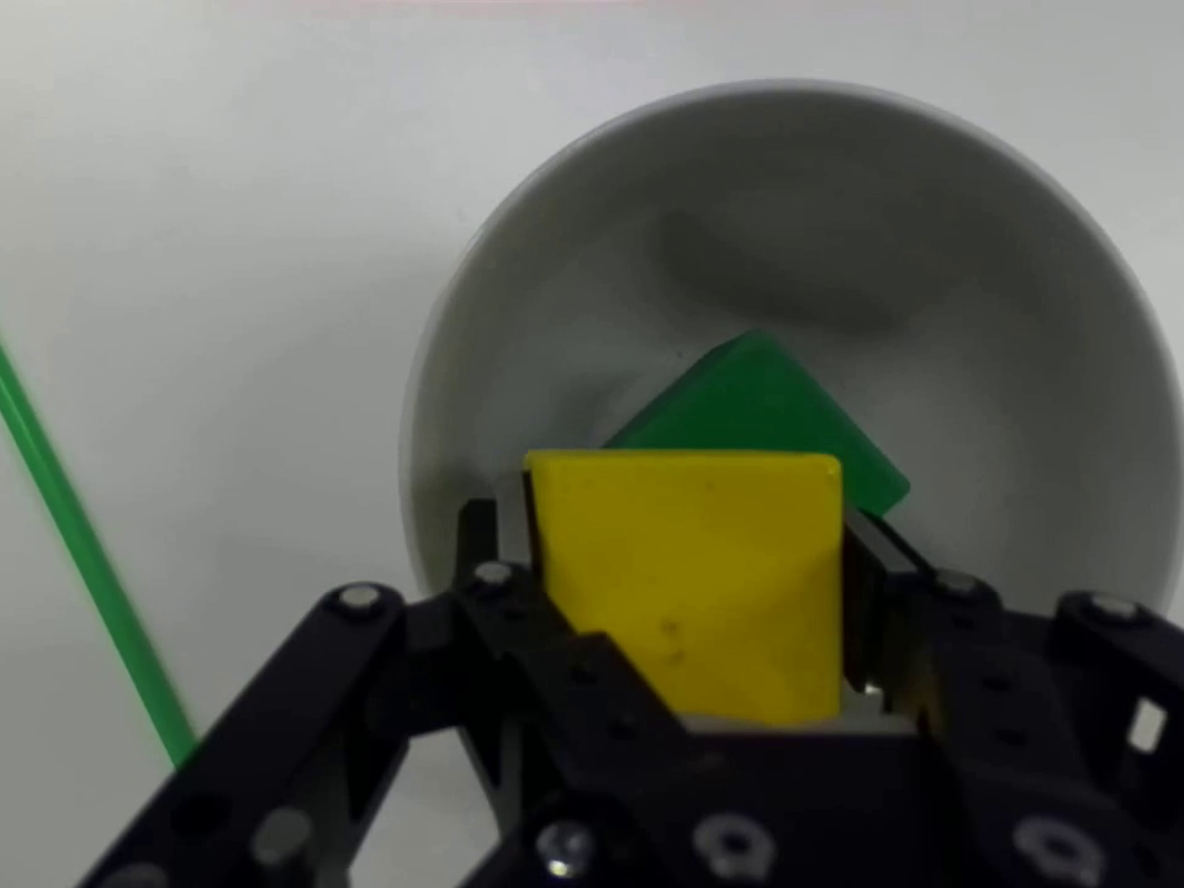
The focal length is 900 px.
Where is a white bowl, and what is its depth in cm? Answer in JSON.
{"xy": [796, 207], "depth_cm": 22.8}
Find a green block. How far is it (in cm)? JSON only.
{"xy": [746, 402], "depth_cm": 20.4}
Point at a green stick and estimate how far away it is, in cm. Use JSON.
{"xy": [159, 701], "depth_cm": 26.6}
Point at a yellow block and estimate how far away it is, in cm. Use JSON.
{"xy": [691, 534], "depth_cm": 15.4}
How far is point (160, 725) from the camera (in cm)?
26.6
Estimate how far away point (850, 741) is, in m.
0.100
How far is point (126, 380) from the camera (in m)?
0.269
